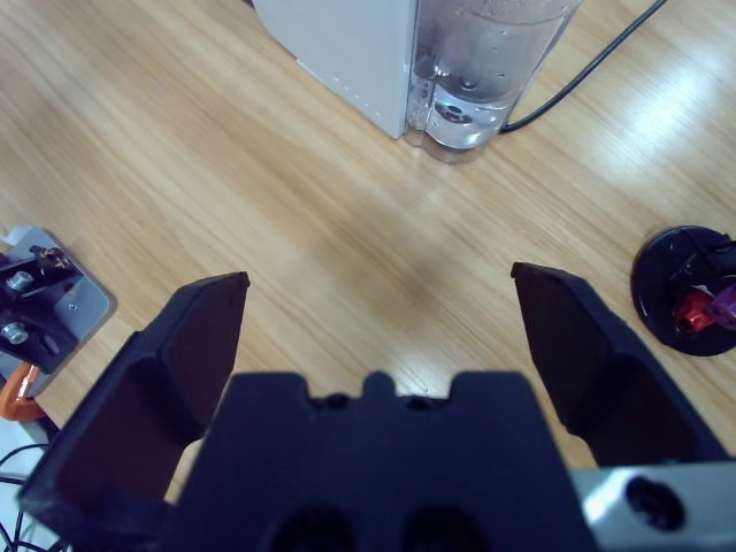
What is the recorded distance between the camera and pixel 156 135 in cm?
31.5

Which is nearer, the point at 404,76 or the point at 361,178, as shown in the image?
the point at 404,76

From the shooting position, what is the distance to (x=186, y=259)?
29.8 cm

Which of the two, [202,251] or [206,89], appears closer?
[202,251]

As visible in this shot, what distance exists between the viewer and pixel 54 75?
1.068ft

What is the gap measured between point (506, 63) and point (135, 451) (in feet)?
0.777

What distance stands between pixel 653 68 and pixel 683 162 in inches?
3.87

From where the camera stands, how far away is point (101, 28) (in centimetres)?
33.2

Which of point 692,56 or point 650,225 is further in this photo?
point 692,56

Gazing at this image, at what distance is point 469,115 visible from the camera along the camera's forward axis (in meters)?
0.240

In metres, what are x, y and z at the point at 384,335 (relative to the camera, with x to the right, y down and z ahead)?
(0.006, 0.037, 0.288)

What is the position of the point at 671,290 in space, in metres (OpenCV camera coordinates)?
(0.240, -0.001, 0.276)

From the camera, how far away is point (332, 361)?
285 mm

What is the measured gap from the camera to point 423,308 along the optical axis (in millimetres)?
290

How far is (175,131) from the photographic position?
0.315 metres

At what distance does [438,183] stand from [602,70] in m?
0.193

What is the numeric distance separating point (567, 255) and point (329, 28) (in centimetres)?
26.0
